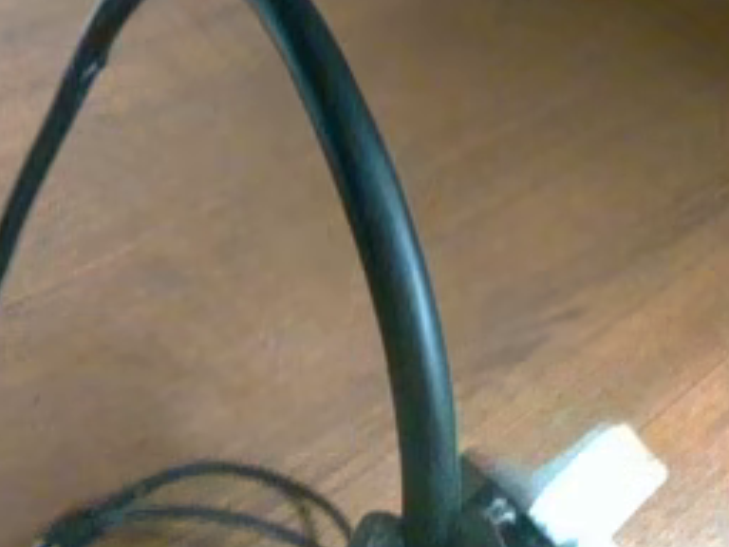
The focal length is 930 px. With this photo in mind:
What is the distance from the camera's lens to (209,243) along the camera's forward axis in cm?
54.6

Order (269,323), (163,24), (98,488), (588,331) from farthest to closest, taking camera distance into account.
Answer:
(163,24)
(588,331)
(269,323)
(98,488)

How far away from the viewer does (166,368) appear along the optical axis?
497 millimetres

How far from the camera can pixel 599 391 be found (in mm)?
538

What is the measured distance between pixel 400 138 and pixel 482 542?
1.803 feet

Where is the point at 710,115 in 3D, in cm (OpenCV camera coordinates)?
(27.1, -12.4, 69.9)

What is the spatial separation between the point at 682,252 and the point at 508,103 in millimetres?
163

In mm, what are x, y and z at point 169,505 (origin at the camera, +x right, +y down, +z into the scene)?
(-92, 110, 455)

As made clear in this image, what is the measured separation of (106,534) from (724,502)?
330 millimetres

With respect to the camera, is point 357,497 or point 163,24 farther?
point 163,24

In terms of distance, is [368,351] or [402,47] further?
[402,47]

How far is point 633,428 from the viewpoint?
0.529 meters

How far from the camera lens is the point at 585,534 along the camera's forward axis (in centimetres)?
24.8

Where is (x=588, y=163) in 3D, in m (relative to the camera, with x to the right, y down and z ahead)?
(0.159, -0.078, 0.642)

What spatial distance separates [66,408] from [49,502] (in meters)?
0.048

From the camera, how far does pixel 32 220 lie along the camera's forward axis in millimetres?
532

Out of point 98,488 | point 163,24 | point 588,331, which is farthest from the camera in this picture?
point 163,24

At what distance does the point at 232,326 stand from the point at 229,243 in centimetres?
5.6

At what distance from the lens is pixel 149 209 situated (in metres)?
0.550

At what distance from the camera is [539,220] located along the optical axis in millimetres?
605

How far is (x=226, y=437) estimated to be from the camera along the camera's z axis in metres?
0.482

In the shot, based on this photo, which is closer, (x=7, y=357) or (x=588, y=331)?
(x=7, y=357)

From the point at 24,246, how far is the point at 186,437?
0.471 ft
